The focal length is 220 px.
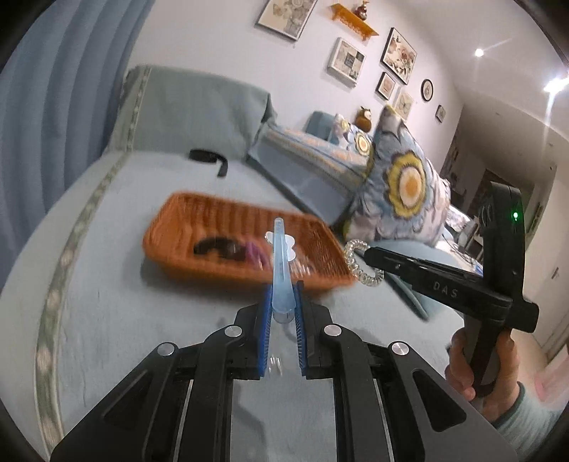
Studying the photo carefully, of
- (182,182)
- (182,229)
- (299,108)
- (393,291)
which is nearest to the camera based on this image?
(182,229)

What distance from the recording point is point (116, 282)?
21.7 centimetres

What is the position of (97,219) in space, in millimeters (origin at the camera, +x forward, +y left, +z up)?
(300, 353, 30)

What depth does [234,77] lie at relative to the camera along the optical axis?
1007mm

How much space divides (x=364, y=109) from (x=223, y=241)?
1.750m

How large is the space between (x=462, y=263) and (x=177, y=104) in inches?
74.70

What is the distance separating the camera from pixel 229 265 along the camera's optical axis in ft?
0.781

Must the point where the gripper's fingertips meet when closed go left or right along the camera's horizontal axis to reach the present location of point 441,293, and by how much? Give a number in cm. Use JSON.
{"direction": "right", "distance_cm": 10.6}

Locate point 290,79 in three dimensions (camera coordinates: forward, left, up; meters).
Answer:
(1.155, -0.041, 1.003)

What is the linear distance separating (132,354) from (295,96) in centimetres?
152.2

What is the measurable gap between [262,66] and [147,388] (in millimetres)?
1455

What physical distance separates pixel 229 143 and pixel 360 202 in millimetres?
795

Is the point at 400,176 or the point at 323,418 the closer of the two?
the point at 323,418

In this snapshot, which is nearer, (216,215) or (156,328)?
(156,328)

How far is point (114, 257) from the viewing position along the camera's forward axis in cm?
24.9

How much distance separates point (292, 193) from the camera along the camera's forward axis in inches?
29.49

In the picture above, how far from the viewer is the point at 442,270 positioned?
133 millimetres

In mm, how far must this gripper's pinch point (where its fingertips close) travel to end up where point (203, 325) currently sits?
147

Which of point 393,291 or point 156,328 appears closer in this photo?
point 156,328

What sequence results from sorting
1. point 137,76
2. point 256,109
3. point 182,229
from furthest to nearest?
point 256,109 → point 137,76 → point 182,229

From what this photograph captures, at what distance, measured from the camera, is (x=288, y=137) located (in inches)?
36.62

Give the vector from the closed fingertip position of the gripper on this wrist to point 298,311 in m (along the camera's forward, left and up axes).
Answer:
(-0.035, -0.007, 0.000)

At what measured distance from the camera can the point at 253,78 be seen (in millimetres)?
1056

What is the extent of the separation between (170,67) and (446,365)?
145.8 centimetres

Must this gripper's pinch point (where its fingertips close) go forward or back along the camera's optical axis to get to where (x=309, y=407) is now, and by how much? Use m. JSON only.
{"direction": "forward", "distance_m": 0.040}

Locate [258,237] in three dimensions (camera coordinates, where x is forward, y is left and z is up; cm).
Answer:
(40.6, 4.9, -0.4)

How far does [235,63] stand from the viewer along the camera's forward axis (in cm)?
95.1
